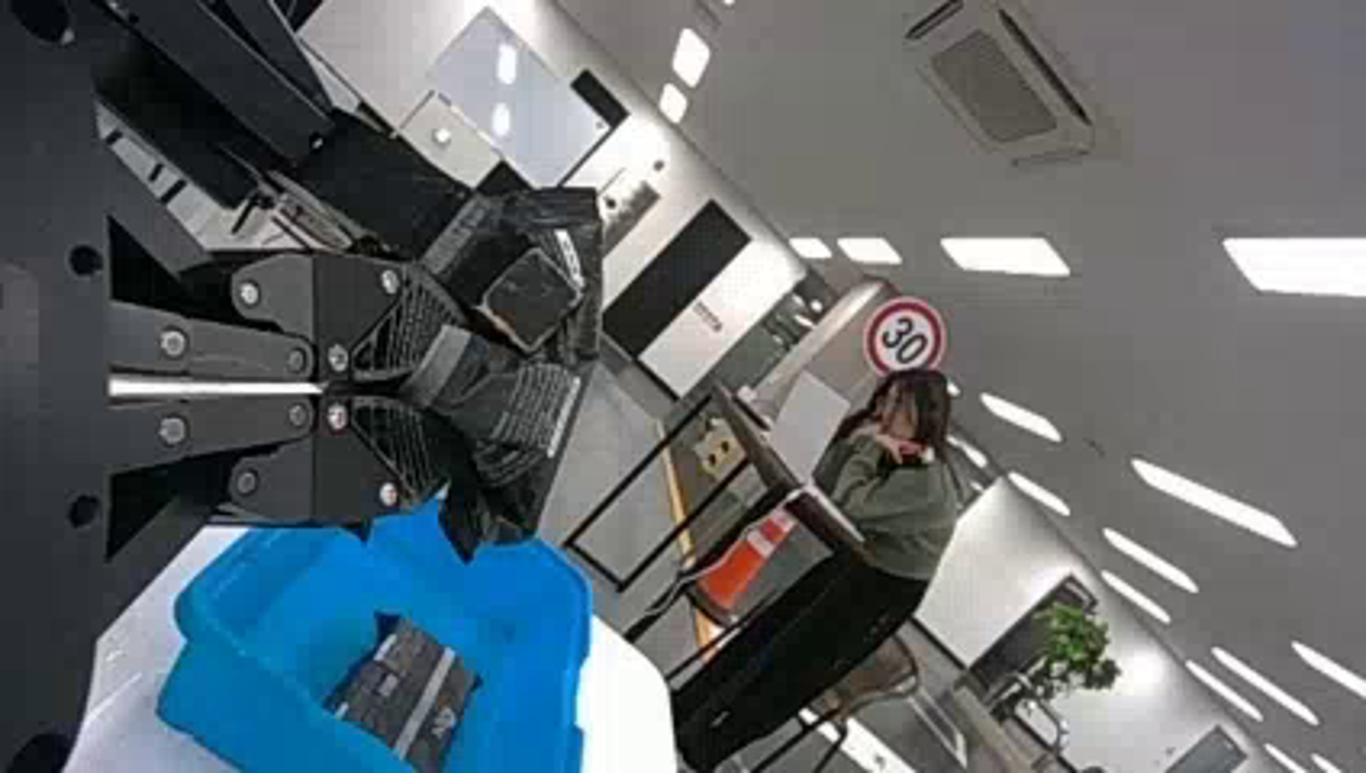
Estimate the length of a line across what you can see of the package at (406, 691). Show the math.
Real size ≈ 7.6 cm
Edge pixels: (363, 664), (458, 724)
Size in the image = √((458 - 363)² + (724 - 664)²) = 112 px
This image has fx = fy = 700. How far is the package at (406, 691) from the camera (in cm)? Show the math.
Depth = focal length · real size / size in the image = 700 · 7.6 / 112 = 47.5 cm
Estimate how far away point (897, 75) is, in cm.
361.6
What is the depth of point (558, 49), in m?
6.705
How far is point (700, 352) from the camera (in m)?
7.296
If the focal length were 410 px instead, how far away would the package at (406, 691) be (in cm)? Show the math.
Depth = focal length · real size / size in the image = 410 · 7.6 / 112 = 27.8 cm
